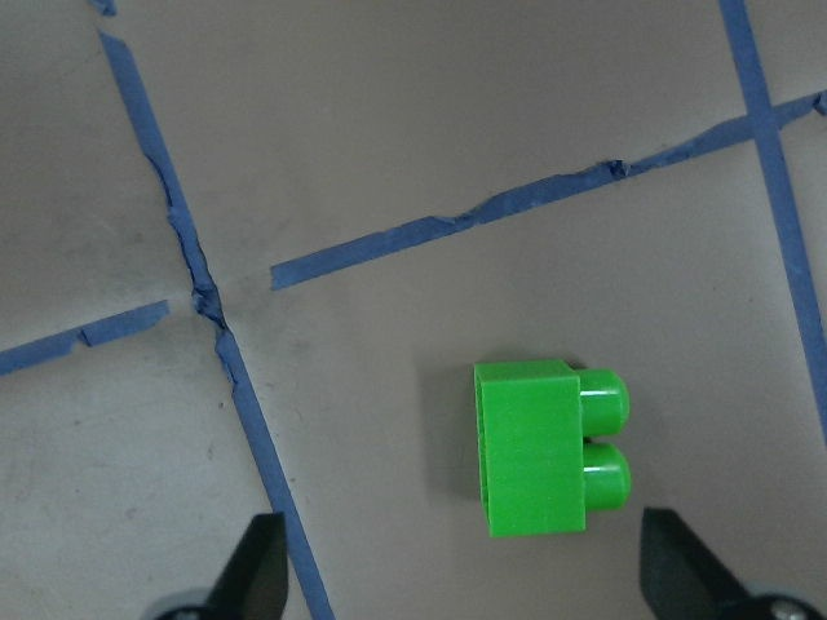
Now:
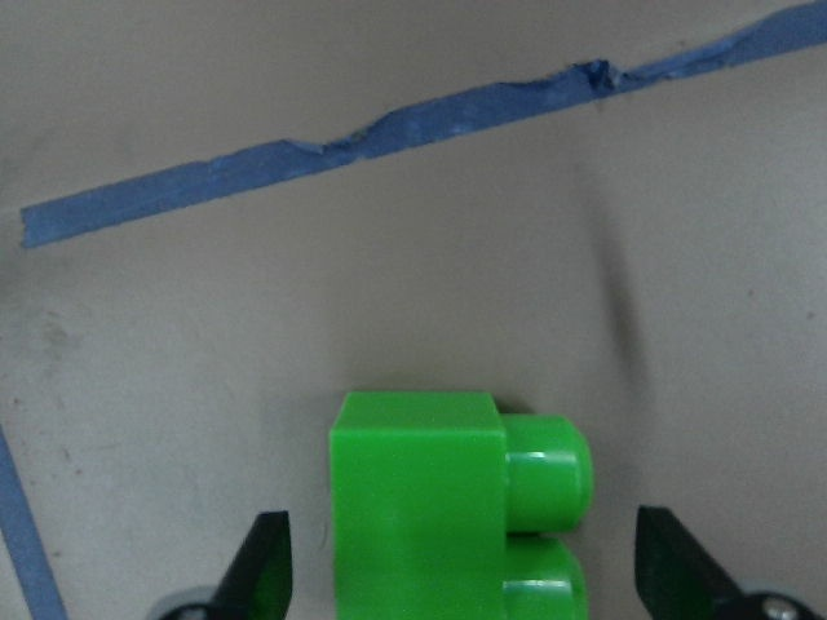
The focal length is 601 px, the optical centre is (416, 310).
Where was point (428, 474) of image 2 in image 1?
[538, 404]
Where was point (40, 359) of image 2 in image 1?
[283, 357]
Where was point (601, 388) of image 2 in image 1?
[627, 352]
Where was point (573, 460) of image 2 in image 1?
[617, 392]
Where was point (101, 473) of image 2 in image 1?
[322, 425]
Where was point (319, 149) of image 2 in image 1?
[452, 220]
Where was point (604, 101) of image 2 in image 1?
[620, 182]
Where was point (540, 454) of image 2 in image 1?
[597, 390]
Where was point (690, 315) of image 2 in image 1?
[678, 305]
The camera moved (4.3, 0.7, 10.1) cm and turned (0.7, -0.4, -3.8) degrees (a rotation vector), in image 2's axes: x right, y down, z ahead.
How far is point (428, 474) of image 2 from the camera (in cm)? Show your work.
Match in image 1: (538, 404)
Lens distortion: small
Corrected for the turn = (538, 404) rotated by (-0.7, 0.4, 3.8) degrees = (536, 420)
Parallax in x = 536 − 428 = 108 px
Pixels from centre = 536 − 416 = 120 px
Depth = (focal length × move right − pixels from centre × move ahead) ÷ parallax = (601 × 4.3 − 120 × 10.1) ÷ 108 = (2584.3 − 1212) ÷ 108 = 1372.3 ÷ 108 = 12.7 cm
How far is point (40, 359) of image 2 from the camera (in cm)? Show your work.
Match in image 1: (283, 357)
Lens distortion: small
Corrected for the turn = (283, 357) rotated by (-0.7, 0.4, 3.8) degrees = (284, 356)
Parallax in x = 284 − 40 = 244 px
Pixels from centre = 284 − 416 = -132 px
Depth = (focal length × move right − pixels from centre × move ahead) ÷ parallax = (601 × 4.3 − (-132) × 10.1) ÷ 244 = (2584.3 − (-1333.2)) ÷ 244 = 3917.5 ÷ 244 = 16.1 cm
